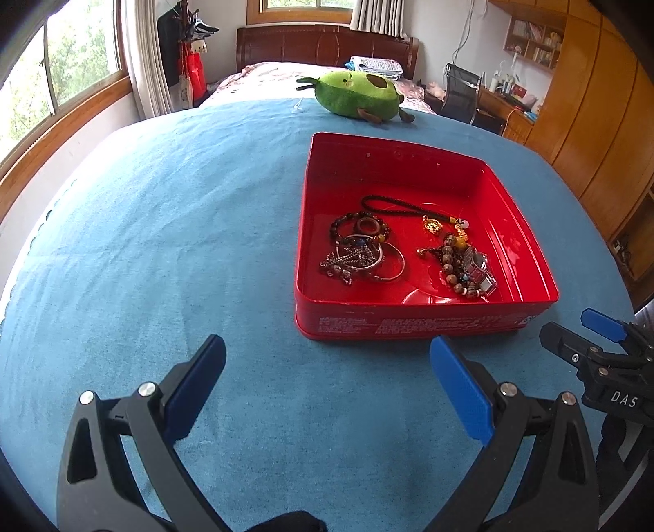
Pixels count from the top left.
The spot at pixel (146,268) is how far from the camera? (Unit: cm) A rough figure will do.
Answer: 22 cm
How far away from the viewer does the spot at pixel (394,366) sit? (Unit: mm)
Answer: 193 mm
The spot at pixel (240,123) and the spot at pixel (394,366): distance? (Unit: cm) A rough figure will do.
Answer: 50 cm
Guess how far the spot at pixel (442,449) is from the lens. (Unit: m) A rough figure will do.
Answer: 0.15 m
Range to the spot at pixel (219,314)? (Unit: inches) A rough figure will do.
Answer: 8 in
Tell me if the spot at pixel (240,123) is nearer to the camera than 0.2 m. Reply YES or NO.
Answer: NO
